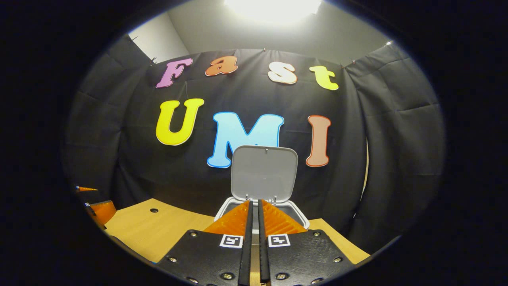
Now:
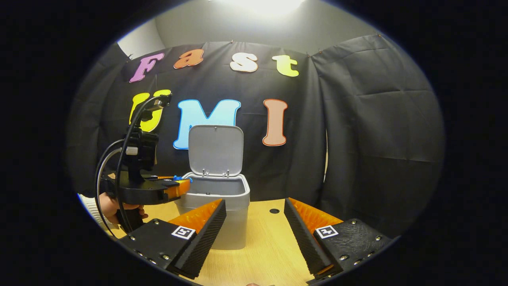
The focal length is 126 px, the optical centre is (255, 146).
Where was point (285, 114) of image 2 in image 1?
[329, 132]
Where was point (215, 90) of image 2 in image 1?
[254, 103]
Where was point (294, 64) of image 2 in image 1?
[332, 76]
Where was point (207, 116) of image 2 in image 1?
[247, 133]
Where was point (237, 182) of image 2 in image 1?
[285, 209]
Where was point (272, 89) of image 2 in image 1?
[313, 103]
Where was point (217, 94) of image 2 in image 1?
[257, 107]
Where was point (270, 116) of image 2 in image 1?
[314, 134]
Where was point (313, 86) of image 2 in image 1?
[352, 100]
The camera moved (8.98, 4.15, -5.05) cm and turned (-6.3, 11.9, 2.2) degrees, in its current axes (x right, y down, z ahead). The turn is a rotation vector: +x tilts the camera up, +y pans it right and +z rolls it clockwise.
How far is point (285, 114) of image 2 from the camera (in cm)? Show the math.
Same point in image 1: (329, 132)
Lens distortion: too large to triangulate
Depth by eye ≈ 72.1 cm
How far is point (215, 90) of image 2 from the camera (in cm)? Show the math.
Same point in image 1: (254, 103)
Lens distortion: too large to triangulate
Depth by eye ≈ 61.8 cm
